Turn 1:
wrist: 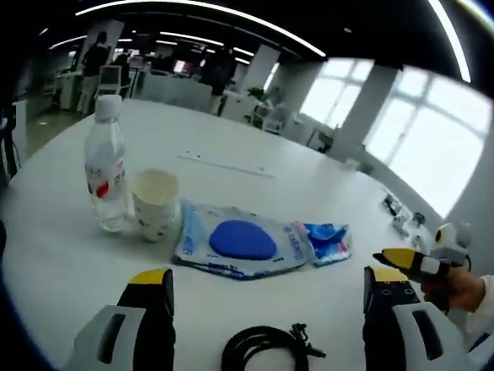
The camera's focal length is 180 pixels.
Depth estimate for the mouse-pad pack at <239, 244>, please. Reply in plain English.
From the viewpoint of this photo, the mouse-pad pack at <239, 244> is 26 cm away.
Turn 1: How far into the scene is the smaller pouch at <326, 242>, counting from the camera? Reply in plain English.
The depth of the smaller pouch at <326, 242> is 33 cm.
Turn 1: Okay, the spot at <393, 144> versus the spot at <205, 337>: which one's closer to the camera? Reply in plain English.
Between the spot at <393, 144> and the spot at <205, 337>, the lens is nearest to the spot at <205, 337>.
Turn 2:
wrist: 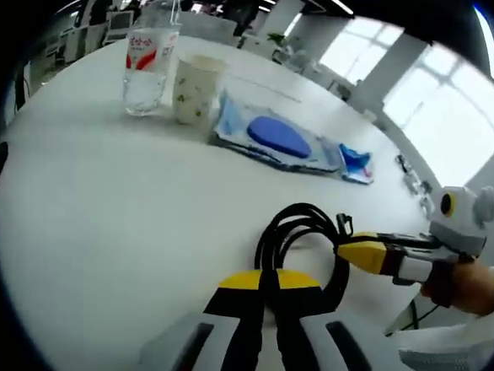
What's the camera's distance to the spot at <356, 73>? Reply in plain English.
Relative to the camera, the spot at <356, 73> sits at a depth of 240 cm.
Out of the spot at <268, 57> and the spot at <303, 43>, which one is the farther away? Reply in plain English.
In this photo, of the spot at <268, 57> and the spot at <303, 43>, the more distant one is the spot at <303, 43>.
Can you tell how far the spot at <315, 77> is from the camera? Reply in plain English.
The distance between the lens and the spot at <315, 77> is 274 cm.
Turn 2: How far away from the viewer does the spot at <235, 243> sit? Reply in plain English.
From the lens, the spot at <235, 243> is about 15 cm away.
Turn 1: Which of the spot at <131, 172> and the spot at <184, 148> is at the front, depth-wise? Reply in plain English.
In the depth comparison of the spot at <131, 172> and the spot at <184, 148>, the closer one is the spot at <131, 172>.
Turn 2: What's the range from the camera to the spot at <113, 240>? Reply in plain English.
In camera coordinates, the spot at <113, 240> has a depth of 10 cm.
